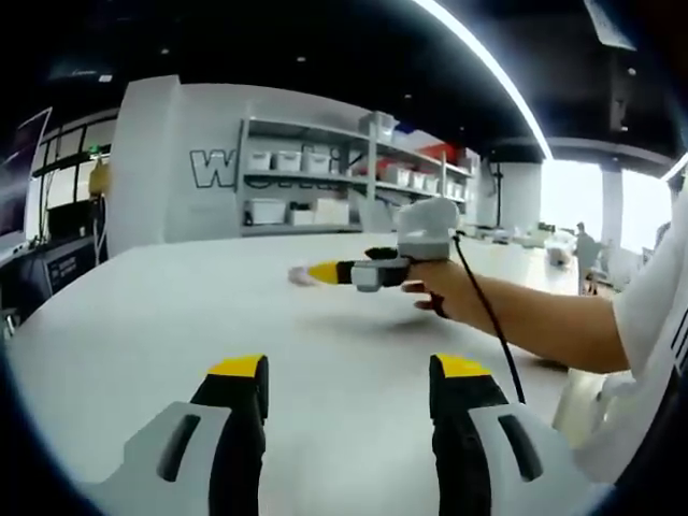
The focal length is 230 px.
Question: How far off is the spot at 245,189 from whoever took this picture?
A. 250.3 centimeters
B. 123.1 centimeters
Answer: A

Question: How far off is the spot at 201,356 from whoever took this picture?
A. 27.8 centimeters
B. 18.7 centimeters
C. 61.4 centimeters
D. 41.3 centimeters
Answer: B

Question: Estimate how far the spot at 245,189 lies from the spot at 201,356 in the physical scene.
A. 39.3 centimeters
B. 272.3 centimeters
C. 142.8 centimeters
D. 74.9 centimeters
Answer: B

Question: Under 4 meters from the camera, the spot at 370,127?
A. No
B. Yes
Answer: B

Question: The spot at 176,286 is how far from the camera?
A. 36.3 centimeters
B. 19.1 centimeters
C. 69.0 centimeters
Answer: A

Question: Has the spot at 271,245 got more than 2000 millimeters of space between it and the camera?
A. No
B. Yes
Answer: A

